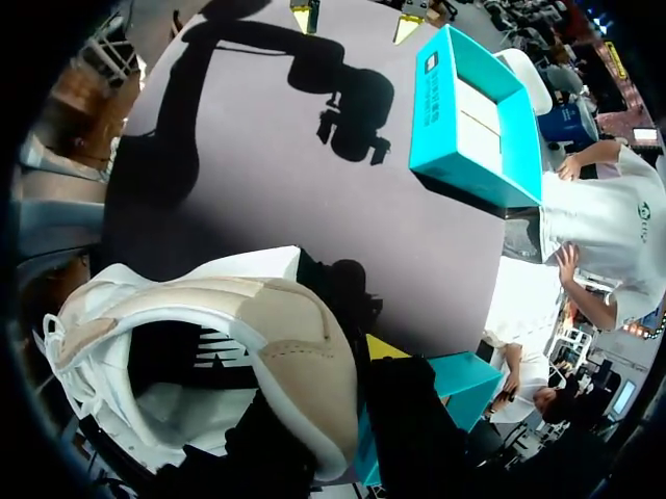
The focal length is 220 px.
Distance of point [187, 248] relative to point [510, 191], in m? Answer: ~0.616m.
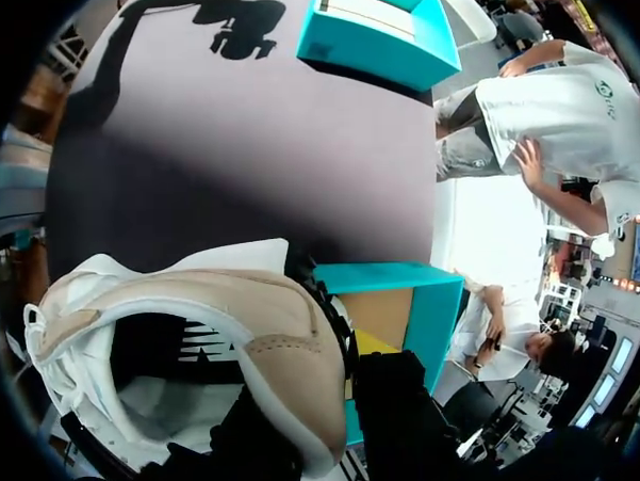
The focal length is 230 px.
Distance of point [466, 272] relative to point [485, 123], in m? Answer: ~0.838m.
